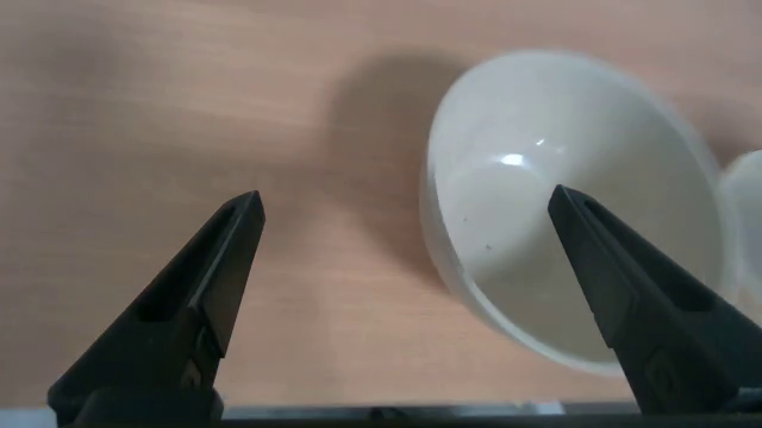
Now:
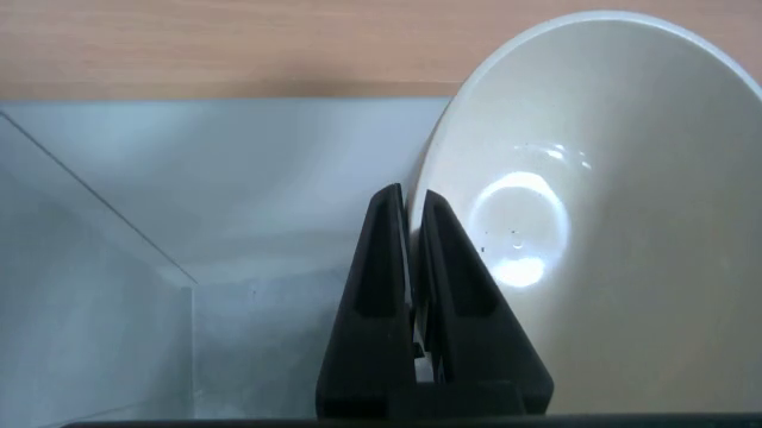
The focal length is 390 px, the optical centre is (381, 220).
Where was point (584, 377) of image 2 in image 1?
out of view
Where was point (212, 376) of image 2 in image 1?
out of view
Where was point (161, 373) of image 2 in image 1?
out of view
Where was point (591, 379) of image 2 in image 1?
out of view
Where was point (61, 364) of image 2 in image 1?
out of view
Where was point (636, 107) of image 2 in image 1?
out of view
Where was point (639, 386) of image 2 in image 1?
out of view
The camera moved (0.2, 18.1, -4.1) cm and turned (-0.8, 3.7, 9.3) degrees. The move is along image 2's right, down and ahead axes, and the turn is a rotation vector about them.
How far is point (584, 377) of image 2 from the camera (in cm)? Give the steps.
Match in image 1: out of view, so can't triangulate
Estimated depth ≈ 14.5 cm
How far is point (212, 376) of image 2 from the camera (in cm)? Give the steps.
Match in image 1: out of view, so can't triangulate
Estimated depth ≈ 81.2 cm
